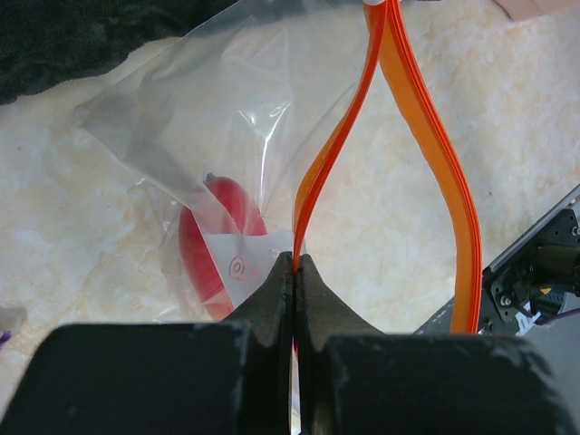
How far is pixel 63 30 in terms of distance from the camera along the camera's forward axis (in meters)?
0.192

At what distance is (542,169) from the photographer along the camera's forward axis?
0.503 m

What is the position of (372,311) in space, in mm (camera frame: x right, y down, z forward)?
(89, 106, 403)

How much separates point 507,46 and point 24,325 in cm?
60.2

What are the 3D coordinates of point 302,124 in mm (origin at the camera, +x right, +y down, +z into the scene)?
(7, -92, 350)

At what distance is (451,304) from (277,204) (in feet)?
0.888

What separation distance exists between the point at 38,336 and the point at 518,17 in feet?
2.024

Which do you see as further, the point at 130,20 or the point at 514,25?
the point at 514,25

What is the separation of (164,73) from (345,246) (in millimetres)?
239

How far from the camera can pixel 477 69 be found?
43.7 cm

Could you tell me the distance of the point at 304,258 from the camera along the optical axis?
0.139 m

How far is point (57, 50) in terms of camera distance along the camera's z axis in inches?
7.96

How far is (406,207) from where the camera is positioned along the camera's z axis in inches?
16.15

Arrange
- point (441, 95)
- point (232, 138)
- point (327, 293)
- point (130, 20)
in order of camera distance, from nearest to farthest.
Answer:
1. point (327, 293)
2. point (130, 20)
3. point (232, 138)
4. point (441, 95)

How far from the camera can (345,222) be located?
0.379m

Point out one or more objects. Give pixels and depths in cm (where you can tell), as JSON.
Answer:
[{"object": "zip-top bag", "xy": [217, 100], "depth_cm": 31.5}, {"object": "zipper", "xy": [314, 177]}]

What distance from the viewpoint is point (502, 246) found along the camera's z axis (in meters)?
0.483

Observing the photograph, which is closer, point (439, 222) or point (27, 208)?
point (27, 208)
